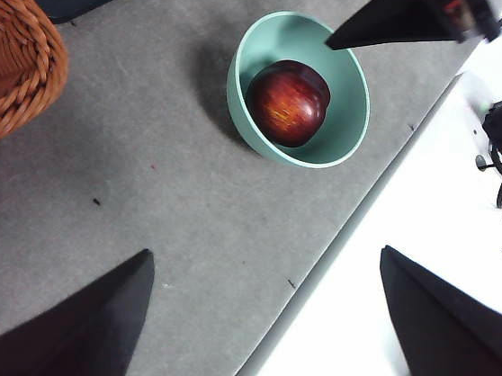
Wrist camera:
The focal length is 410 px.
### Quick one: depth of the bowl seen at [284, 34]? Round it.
33 centimeters or so.

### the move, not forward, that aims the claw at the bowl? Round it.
Jog 1 centimeter to the right and 5 centimeters up.

